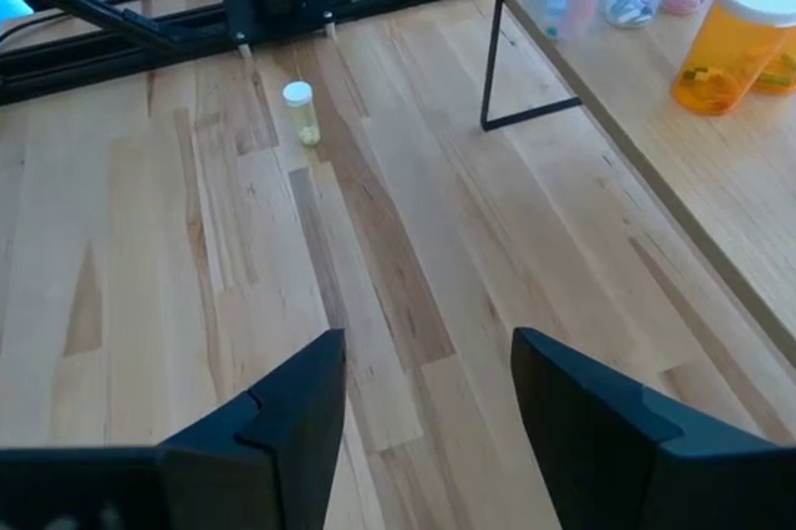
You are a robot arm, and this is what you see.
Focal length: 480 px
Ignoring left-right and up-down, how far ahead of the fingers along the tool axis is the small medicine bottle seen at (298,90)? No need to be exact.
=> Around 15 in.
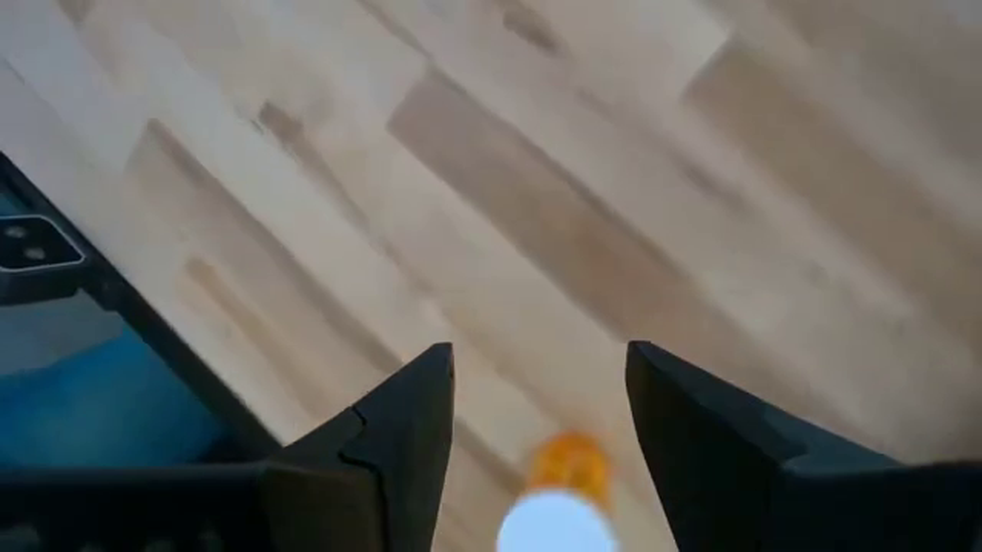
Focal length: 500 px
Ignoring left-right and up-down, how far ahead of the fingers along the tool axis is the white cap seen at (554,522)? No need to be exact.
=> Around 2 in.
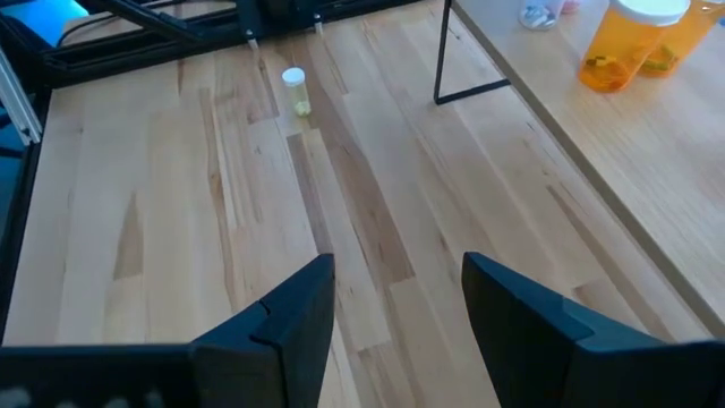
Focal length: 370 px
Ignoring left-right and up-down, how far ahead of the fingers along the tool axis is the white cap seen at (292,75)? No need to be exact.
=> Around 15 in.
